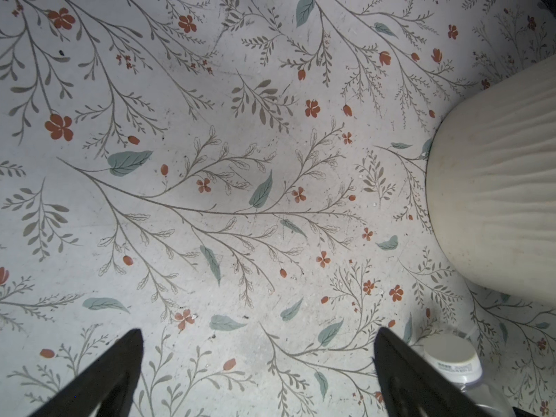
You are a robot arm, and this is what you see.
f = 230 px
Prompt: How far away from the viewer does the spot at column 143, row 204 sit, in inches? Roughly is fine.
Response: The spot at column 143, row 204 sits about 7in away.

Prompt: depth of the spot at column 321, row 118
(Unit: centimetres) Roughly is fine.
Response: I'd say 23cm.

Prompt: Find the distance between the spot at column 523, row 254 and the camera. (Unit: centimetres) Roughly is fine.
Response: About 21cm from the camera.

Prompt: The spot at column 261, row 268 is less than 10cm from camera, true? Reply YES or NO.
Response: NO

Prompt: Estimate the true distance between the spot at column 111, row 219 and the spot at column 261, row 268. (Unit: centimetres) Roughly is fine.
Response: Straight line: 13cm.

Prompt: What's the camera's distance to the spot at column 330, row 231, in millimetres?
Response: Roughly 233mm from the viewpoint.

